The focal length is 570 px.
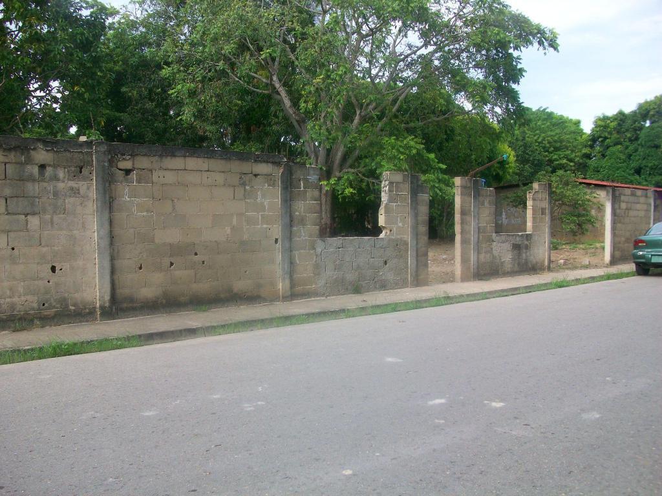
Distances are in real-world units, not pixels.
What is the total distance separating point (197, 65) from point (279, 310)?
13.2 meters

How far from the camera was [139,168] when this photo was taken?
9070mm

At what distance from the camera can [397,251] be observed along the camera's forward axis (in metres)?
12.6

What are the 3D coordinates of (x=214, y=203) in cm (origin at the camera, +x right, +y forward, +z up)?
(-203, 987, 78)

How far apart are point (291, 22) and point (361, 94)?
142 inches

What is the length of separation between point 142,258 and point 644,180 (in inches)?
1531

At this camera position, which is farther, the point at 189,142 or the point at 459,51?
the point at 189,142

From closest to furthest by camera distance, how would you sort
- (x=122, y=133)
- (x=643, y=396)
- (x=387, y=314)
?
(x=643, y=396) < (x=387, y=314) < (x=122, y=133)

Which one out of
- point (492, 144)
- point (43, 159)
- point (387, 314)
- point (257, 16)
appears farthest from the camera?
point (492, 144)

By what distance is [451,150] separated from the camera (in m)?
25.1

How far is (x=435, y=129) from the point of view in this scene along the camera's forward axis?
22609 mm

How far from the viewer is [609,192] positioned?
18.4 m

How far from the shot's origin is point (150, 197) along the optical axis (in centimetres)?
920

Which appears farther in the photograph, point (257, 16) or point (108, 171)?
point (257, 16)

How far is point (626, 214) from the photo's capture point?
62.1 feet

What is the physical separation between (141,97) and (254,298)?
1421cm

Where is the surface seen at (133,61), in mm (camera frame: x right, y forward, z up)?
(-7322, 21000, 6915)

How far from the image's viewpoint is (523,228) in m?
30.0

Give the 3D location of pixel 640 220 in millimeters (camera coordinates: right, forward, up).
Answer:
(10681, 19516, 947)

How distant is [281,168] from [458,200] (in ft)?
16.9

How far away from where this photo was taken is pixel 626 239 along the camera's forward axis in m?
19.0

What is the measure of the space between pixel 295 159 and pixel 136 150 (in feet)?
45.4

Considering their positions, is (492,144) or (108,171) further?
(492,144)
